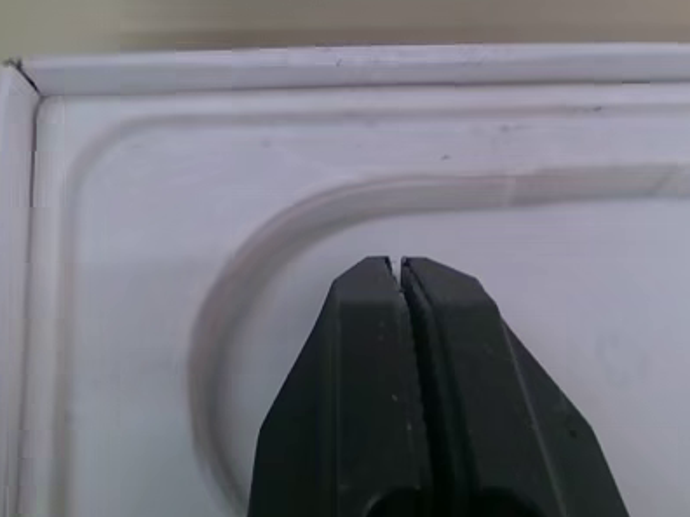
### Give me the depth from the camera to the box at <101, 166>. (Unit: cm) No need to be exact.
10 centimetres from the camera.

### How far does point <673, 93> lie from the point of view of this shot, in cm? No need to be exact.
Its depth is about 12 centimetres.

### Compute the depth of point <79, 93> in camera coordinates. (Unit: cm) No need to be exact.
That's 10 centimetres.

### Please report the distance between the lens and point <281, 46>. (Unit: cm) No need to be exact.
Approximately 13 centimetres.

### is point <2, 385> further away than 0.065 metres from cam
Yes

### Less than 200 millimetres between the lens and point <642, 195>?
Yes

